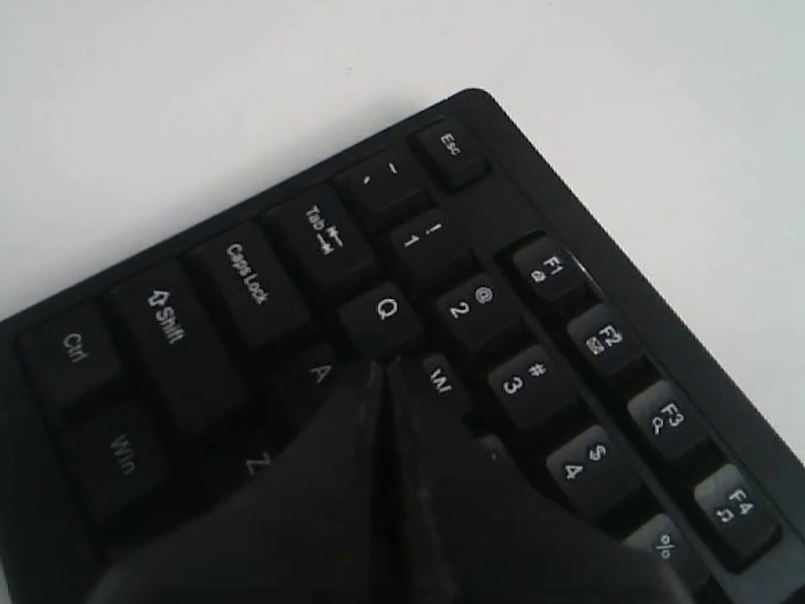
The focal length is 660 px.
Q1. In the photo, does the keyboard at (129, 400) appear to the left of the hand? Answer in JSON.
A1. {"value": true}

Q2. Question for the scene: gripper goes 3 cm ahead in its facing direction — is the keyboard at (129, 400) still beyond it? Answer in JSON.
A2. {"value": false}

